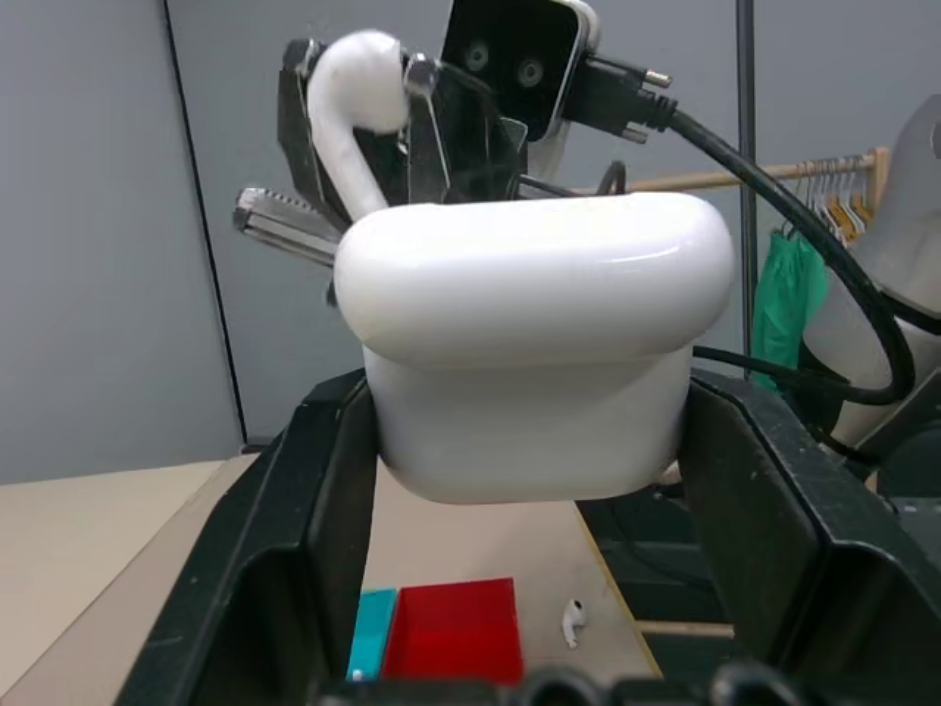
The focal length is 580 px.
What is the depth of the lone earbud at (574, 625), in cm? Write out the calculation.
Physical span ≈ 2.8 cm
Edges: (574, 599), (574, 649)
Span in pixels = 649 − 599 = 50 px
Distance = focal length × physical span ÷ span in pixels = 580 × 2.8 ÷ 50 = 32.5 cm
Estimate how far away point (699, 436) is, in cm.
8.6
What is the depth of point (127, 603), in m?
0.416
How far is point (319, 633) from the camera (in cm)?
6.5
